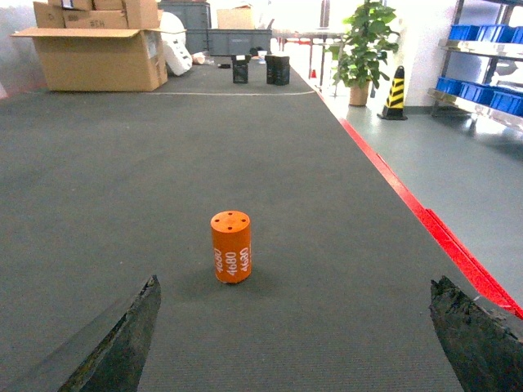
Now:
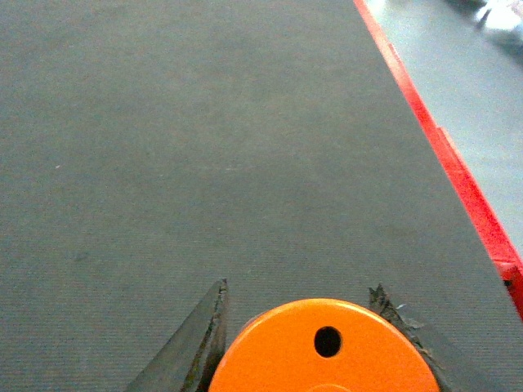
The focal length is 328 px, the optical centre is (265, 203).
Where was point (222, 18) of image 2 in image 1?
[241, 151]
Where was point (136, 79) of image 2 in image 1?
[178, 199]
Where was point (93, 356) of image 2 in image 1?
out of view
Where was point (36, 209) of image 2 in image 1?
[105, 293]
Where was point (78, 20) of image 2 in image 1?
[135, 165]
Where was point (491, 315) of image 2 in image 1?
hidden
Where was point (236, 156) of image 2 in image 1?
[257, 244]
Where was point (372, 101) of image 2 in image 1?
[366, 195]
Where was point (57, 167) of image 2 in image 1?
[120, 263]
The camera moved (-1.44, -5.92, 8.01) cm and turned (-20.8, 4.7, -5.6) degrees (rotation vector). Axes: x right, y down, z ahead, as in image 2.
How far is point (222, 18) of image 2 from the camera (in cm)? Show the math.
In image 1: (241, 151)
Lens distortion: small
Corrected for the turn = (241, 151) rotated by (20.8, -4.7, 5.6) degrees = (221, 10)
Shift in y = 10 - 18 = -8 px, too small to triangulate
Estimated depth ≈ 61.8 cm
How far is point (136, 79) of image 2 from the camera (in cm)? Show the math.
In image 1: (178, 199)
Lens distortion: small
Corrected for the turn = (178, 199) rotated by (20.8, -4.7, 5.6) degrees = (147, 61)
Shift in y = 61 - 79 = -18 px
Pixels from centre = 61 - 203 = -142 px
Depth = (focal length * move down - pixels from centre * move ahead) / shift = (328 * (-5.92) - (-142) * 8.01) / (-18) = (-1941.76 - (-1137.42)) / (-18) = -804.34 / (-18) = 44.7 cm
